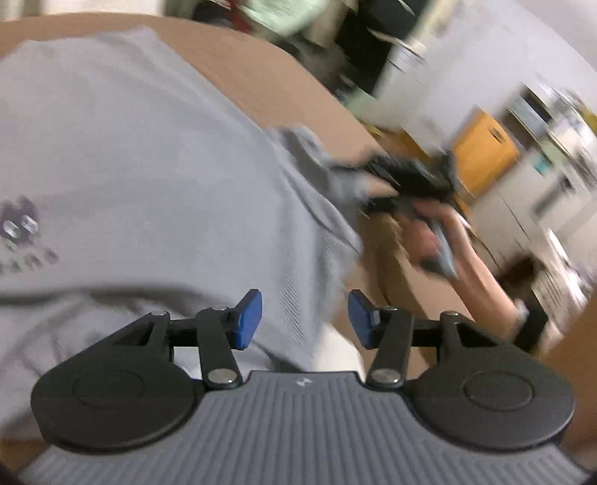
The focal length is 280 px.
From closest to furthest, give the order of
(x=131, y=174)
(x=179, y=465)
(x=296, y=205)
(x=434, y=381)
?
1. (x=179, y=465)
2. (x=434, y=381)
3. (x=131, y=174)
4. (x=296, y=205)

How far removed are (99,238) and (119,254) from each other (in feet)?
0.073

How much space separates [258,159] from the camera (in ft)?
1.083

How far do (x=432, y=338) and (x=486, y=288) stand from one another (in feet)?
0.884

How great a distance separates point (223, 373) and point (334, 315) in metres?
0.197

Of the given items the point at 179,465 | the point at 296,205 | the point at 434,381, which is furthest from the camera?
the point at 296,205

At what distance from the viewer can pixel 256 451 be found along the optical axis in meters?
0.042

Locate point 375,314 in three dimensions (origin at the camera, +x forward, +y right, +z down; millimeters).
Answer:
(103, 29, 26)

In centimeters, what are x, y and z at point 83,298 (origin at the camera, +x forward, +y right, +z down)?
(14.0, -14.3, 3.4)

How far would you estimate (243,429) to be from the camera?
4.8 cm

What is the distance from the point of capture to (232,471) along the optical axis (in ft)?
0.122

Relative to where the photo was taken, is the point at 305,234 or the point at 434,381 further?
the point at 305,234

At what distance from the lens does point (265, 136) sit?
37.3cm

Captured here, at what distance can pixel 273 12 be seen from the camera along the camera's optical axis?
0.921 metres

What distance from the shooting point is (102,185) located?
0.639 ft

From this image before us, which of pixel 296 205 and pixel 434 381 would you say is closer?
pixel 434 381

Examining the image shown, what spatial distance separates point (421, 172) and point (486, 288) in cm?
16.6

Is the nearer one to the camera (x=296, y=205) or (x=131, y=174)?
(x=131, y=174)

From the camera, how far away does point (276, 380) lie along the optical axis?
63 mm

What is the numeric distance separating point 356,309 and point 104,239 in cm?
18.1

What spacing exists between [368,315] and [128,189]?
0.723 feet

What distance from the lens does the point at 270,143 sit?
1.202 feet

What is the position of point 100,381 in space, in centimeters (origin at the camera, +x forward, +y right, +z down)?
(5.2, -5.2, 3.5)
